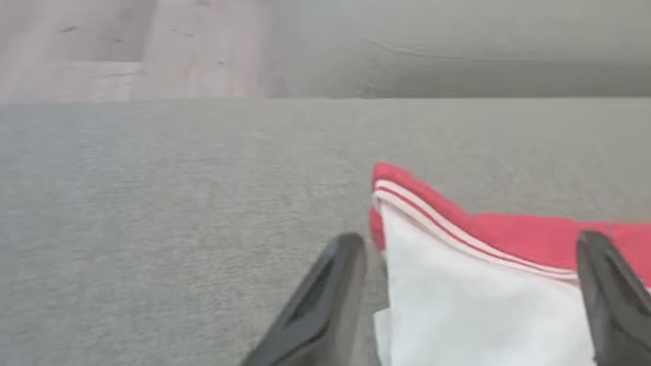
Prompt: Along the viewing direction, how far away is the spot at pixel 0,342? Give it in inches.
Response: 8.2 inches

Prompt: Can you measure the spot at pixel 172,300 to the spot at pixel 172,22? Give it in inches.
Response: 48.2 inches

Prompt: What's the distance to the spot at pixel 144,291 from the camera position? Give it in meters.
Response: 0.224 meters

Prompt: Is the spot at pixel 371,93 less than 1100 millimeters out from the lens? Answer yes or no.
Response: yes

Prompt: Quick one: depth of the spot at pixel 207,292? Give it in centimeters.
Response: 22.2 centimeters

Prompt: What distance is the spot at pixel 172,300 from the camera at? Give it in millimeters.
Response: 219 millimeters

